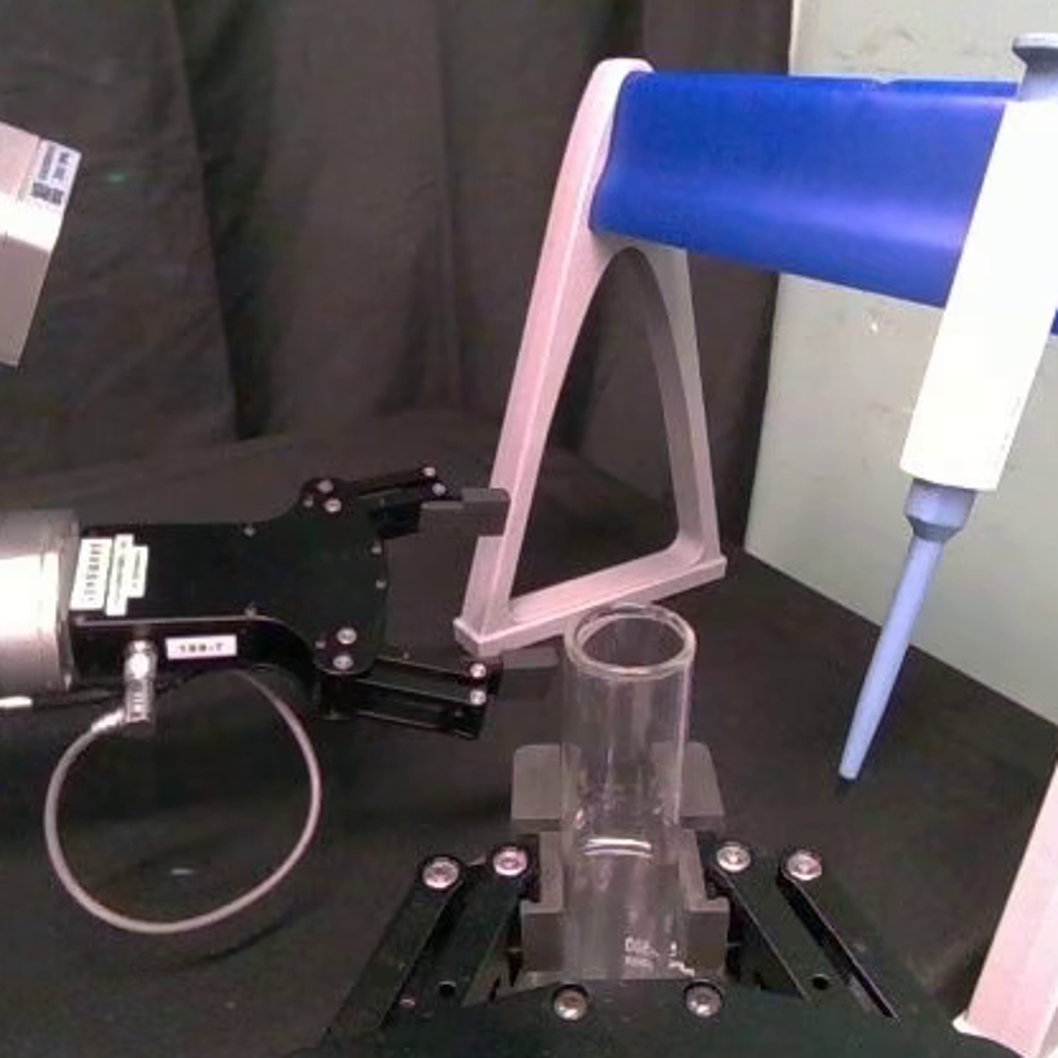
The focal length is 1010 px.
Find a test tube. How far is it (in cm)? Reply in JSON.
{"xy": [601, 832], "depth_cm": 13.9}
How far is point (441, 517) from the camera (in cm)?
38.5
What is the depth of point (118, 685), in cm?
32.5
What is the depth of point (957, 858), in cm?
38.6
